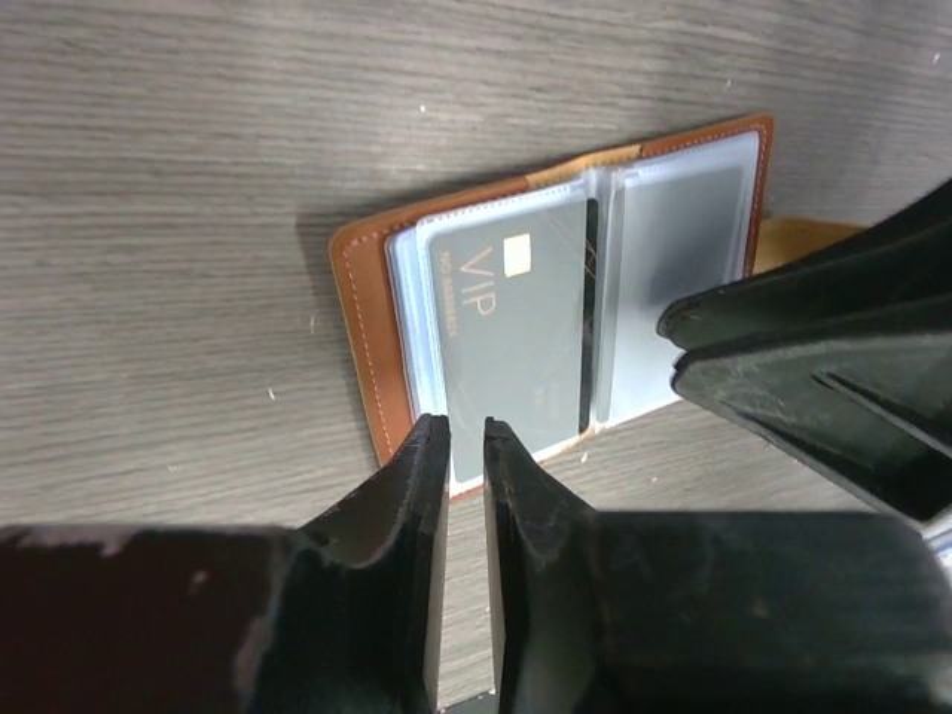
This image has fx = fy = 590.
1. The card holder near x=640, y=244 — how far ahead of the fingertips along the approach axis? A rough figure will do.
6 centimeters
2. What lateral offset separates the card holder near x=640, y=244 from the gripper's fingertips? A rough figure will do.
right 6 centimeters
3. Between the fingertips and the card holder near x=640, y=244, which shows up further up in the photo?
the card holder near x=640, y=244
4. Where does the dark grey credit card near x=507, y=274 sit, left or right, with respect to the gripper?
right
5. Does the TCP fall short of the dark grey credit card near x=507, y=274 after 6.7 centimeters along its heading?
nope
